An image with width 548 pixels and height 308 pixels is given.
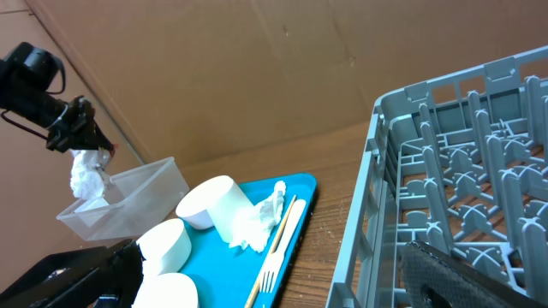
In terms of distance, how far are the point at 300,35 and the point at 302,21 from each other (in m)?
0.03

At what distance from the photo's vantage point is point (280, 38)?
58.3cm

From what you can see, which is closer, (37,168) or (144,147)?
(37,168)

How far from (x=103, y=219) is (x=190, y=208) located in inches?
10.40

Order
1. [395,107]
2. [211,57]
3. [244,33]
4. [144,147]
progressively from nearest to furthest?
[395,107] < [244,33] < [211,57] < [144,147]

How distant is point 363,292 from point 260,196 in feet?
1.08

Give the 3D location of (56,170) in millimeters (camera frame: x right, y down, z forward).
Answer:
(-660, 55, 843)

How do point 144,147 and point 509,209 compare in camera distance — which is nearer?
point 509,209

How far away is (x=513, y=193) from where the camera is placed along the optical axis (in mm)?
208

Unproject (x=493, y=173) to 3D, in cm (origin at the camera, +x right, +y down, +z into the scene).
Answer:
(20.7, 1.9, 25.6)

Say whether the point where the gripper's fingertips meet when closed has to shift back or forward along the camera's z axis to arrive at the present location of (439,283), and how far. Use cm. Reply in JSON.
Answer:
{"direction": "back", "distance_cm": 2.0}

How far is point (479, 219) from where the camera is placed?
257 millimetres

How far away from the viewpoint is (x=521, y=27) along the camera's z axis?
0.43 metres

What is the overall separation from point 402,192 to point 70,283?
35.9cm

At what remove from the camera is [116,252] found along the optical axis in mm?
81

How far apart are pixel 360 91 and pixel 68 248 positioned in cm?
85.3

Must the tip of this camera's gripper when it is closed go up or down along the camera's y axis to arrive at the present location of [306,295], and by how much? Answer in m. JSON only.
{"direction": "down", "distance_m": 0.121}

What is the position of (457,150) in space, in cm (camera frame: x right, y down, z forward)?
(22.7, -0.3, 33.6)

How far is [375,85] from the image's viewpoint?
561 millimetres

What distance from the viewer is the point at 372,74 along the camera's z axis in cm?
55.2

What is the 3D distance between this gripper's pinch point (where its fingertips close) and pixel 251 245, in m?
0.33

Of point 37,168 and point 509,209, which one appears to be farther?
point 37,168

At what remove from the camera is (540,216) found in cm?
23.8

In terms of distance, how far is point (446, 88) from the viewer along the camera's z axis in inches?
15.67

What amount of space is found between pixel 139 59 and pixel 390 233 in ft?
2.54

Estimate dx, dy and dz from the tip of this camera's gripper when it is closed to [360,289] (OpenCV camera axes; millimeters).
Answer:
(68, 70, 118)

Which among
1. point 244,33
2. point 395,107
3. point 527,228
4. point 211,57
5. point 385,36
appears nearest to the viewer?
point 527,228
